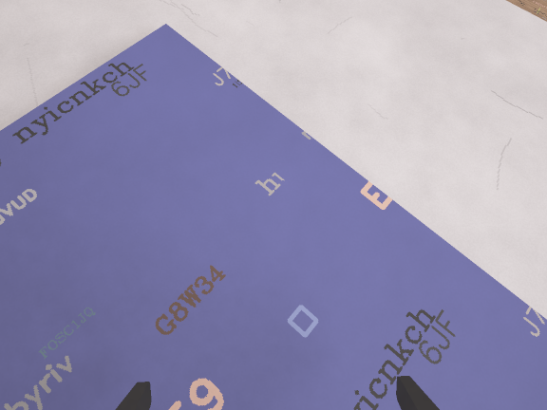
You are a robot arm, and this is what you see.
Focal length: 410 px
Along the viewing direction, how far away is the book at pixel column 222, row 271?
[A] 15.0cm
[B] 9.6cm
A
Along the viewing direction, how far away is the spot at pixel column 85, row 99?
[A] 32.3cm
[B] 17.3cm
B
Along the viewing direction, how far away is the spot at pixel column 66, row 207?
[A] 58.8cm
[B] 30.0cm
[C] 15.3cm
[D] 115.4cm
C
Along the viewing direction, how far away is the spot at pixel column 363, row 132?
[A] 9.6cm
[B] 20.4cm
B
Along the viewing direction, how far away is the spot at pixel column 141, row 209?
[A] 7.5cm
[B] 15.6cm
B
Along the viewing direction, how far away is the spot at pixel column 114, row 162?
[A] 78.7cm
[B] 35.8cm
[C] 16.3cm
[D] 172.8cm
C
